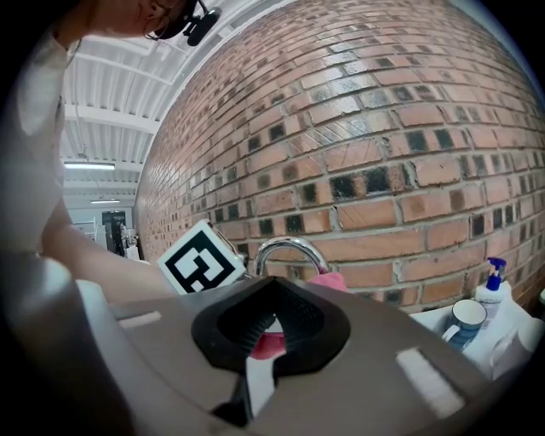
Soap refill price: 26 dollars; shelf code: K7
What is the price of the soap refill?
26 dollars
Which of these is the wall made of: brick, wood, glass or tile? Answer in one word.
Brick
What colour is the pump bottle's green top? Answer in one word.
Blue
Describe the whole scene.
A gripper is in the foreground, with a black-and-white square marker and a curved chrome faucet just beyond it. A brick wall fills much of the background, and a pump bottle and a round container stand on a white surface to the right. Part of a person is visible on the left, beneath a white ceiling with lights.
Estimate how far from the lens pixel (361, 256) is. Round it.
Roughly 22 centimetres.
